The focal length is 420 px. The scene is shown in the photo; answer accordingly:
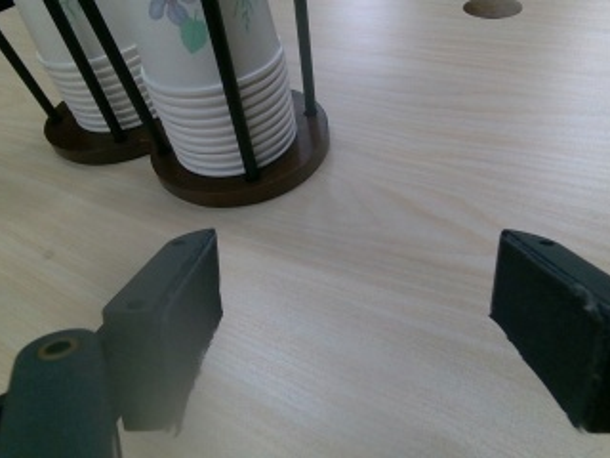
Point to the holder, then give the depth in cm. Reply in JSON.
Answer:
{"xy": [244, 180], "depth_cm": 21.9}

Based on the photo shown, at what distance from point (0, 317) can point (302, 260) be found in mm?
141

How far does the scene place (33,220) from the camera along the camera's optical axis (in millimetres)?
239

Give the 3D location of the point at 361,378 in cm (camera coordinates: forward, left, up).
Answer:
(15.3, -2.1, -5.6)

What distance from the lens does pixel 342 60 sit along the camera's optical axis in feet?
1.058

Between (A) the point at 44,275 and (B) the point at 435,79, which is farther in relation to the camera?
(B) the point at 435,79

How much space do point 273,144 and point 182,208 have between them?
62 millimetres

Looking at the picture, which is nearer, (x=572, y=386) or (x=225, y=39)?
(x=572, y=386)

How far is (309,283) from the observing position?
0.607 feet

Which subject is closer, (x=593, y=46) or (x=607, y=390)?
(x=607, y=390)

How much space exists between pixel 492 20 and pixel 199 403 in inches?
14.18

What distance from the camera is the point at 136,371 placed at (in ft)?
0.225

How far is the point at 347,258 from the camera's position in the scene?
7.54 inches

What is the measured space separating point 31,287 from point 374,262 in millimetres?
166

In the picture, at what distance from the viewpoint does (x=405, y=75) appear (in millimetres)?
295

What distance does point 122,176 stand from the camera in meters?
0.255

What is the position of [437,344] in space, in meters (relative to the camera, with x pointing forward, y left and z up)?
(0.158, -0.051, -0.044)

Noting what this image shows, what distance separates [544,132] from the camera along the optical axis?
234mm
